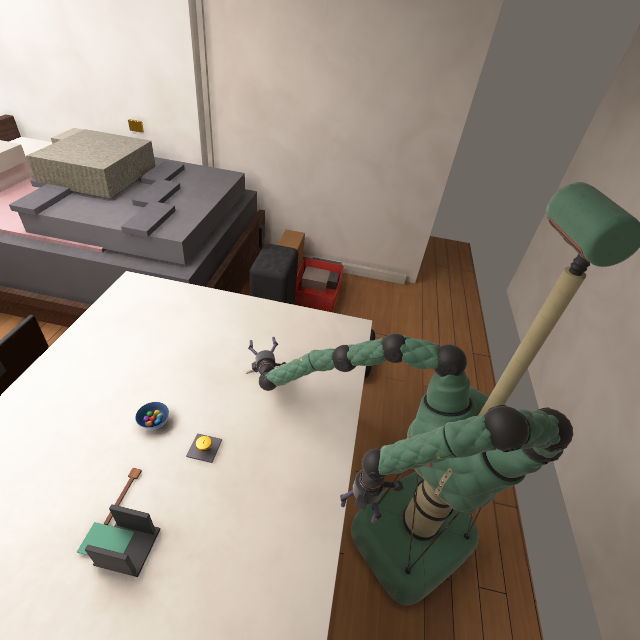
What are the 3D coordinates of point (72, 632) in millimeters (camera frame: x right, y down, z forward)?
(-657, 830, 1082)

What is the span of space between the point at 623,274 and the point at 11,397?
2.955m

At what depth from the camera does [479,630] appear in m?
1.803

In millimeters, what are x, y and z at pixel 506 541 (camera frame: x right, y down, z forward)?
(964, 1145, 2106)

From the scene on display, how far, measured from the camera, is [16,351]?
237.6 cm

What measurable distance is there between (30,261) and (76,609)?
7.159ft

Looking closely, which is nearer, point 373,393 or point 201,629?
point 201,629

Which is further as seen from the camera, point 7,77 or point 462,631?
point 7,77

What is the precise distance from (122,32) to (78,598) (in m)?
3.311

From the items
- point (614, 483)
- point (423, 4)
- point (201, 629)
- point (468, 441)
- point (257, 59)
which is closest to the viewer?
point (468, 441)

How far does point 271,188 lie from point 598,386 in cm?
273.4

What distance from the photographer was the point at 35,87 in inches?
125.12

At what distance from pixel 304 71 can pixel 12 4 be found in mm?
2081

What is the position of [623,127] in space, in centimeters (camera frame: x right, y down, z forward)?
(184.1, -116.8, 247.2)

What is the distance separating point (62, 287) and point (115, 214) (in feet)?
2.009

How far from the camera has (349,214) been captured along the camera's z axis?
348.7 centimetres

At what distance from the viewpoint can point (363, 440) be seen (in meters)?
2.473

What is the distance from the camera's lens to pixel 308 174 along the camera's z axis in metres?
3.332

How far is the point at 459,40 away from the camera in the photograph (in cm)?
259.6

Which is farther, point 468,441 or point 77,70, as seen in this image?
point 77,70

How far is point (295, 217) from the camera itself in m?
3.600

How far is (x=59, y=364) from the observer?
5.727 feet

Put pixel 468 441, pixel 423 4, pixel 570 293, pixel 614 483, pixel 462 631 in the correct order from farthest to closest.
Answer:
1. pixel 423 4
2. pixel 614 483
3. pixel 462 631
4. pixel 570 293
5. pixel 468 441
